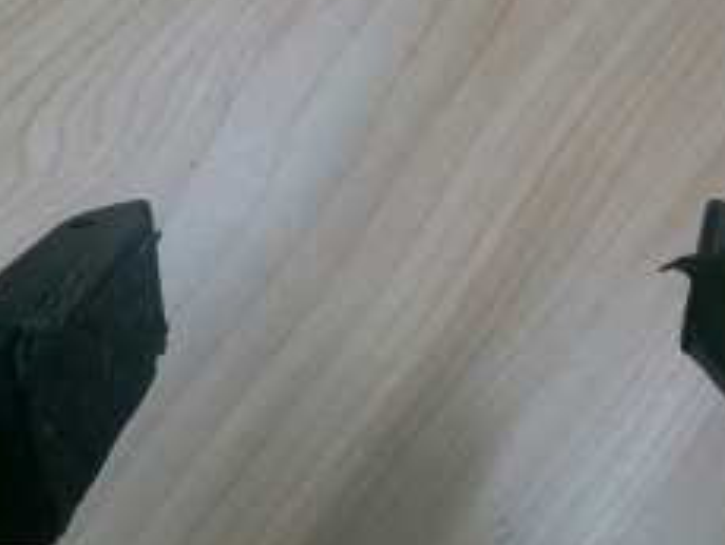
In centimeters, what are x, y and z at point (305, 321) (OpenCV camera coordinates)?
(-1.2, 1.0, 14.2)

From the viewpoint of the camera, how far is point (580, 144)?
6.56 inches

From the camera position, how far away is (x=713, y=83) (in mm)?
179

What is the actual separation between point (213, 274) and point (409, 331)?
0.043 meters

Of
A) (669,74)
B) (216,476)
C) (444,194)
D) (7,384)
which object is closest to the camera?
(7,384)

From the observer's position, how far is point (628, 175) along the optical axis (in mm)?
164

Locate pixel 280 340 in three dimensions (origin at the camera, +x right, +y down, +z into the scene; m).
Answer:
(-0.017, 0.014, 0.140)

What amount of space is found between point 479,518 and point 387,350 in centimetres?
3.7

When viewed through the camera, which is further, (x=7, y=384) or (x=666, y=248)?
(x=666, y=248)

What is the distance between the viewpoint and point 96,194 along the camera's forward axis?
0.149m

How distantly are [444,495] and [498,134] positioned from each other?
0.085m

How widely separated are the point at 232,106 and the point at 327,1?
4.1 centimetres

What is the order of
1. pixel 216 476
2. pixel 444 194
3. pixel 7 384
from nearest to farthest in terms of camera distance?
pixel 7 384 → pixel 216 476 → pixel 444 194

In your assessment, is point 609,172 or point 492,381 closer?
point 492,381

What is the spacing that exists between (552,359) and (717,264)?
5.5cm

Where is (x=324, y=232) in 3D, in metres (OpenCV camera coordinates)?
(-0.008, -0.009, 0.150)

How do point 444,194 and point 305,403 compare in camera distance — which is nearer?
point 305,403

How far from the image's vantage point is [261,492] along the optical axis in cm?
12.9

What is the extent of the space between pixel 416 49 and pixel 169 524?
0.402ft

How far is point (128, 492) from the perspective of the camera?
12.7 centimetres

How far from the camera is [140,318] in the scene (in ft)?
0.320

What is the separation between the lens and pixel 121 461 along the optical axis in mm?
129

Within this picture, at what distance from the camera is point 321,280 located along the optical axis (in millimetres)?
146
